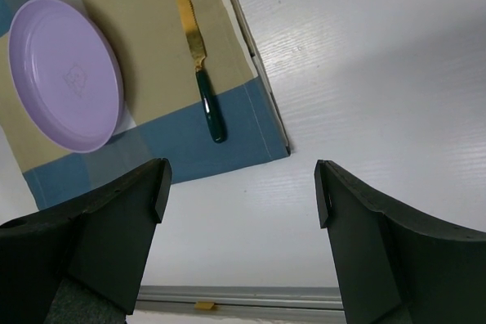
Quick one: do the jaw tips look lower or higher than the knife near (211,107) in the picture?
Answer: lower
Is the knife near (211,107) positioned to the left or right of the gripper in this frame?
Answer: left
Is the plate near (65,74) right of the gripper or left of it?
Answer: left
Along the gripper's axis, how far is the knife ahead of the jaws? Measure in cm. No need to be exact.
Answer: approximately 16 cm
